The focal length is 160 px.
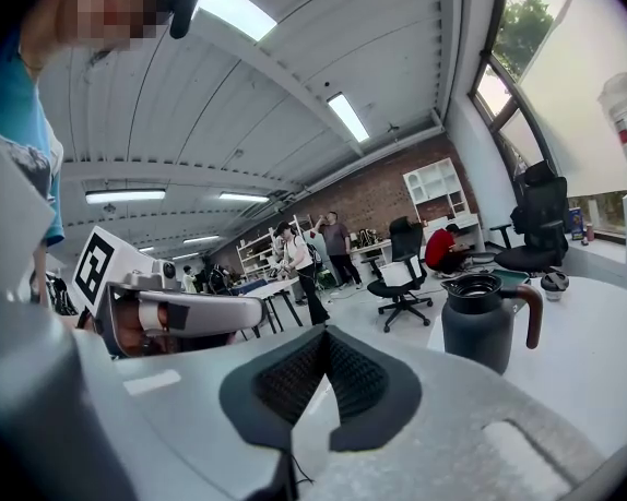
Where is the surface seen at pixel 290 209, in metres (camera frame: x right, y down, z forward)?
(-0.696, -1.215, 4.736)

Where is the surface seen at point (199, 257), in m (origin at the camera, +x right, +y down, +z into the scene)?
(-4.366, 0.267, 5.691)

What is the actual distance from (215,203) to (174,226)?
5.058 ft

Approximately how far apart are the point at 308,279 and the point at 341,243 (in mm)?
1439

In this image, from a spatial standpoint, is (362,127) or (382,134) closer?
(362,127)

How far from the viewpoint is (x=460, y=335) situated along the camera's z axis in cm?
19.0

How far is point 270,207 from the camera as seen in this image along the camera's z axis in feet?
15.038

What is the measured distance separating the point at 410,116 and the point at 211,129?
3266 millimetres

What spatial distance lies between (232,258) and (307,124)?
5.151 metres

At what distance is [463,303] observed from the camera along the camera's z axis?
19.3 centimetres

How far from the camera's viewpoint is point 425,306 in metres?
1.600

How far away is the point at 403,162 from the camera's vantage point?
2.927 m

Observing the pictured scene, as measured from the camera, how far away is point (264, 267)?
496.5 centimetres

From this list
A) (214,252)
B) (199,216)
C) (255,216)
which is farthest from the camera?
(214,252)

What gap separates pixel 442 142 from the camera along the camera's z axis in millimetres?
2397

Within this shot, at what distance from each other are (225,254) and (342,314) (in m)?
5.284

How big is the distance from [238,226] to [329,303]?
4172mm

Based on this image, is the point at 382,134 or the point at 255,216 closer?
the point at 382,134

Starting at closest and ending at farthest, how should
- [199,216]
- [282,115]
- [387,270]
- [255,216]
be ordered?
[387,270] < [282,115] < [199,216] < [255,216]

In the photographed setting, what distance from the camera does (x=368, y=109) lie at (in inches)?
78.59

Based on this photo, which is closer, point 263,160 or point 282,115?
point 282,115

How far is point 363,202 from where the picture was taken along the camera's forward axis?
358.6 centimetres

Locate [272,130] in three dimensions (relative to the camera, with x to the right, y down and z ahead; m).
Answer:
(-0.614, -1.719, 2.032)
